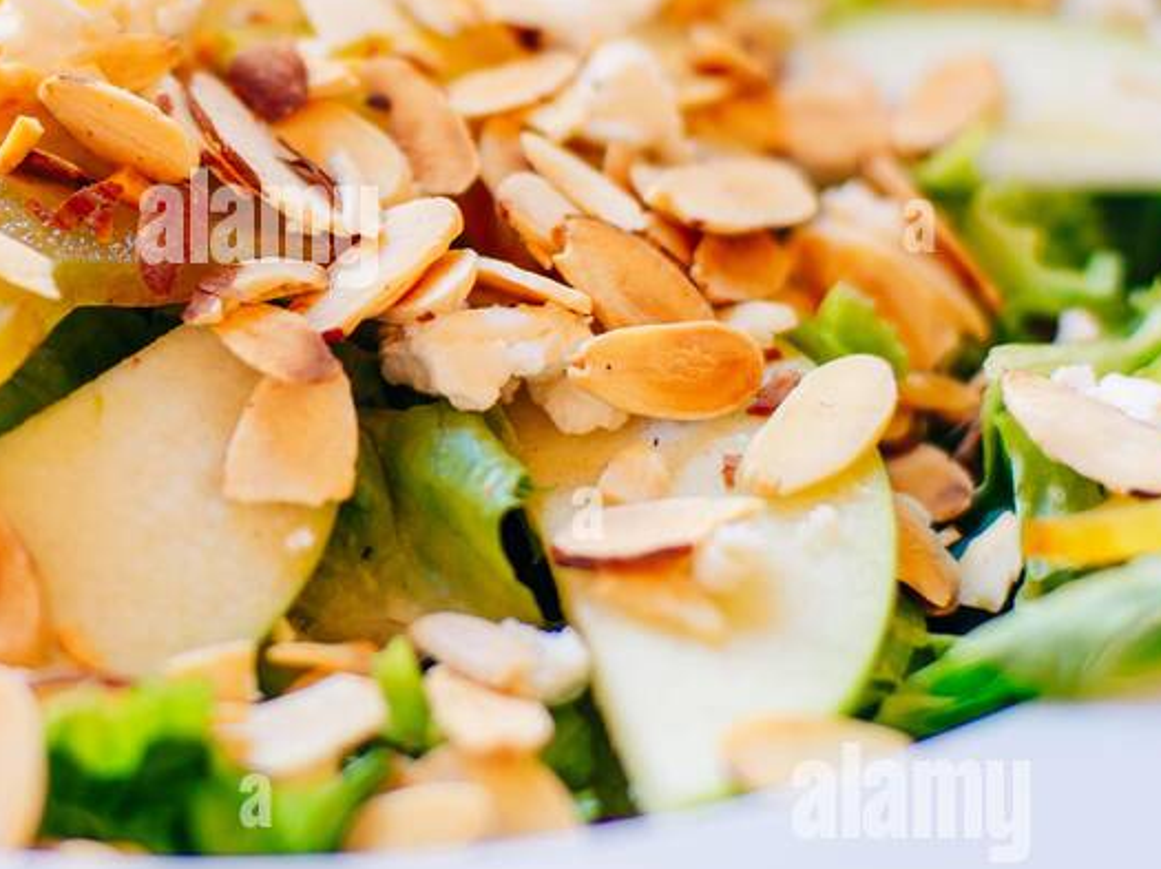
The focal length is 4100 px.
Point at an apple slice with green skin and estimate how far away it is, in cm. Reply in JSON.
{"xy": [74, 527], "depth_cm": 34.8}
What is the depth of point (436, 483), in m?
0.35
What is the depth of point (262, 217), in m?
0.36
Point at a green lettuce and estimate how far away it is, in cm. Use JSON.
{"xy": [1131, 631], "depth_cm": 33.0}
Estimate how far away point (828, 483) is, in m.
0.35
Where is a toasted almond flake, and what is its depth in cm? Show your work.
Position in the image: (671, 370)
Endpoints: (571, 365), (766, 370)
Apparent size = √((766 − 571)² + (370 − 365)²) = 195 px
Physical size ≈ 1.7 cm
Distance = focal length × physical size ÷ apparent size = 4100 × 1.7 ÷ 195 = 35.7 cm
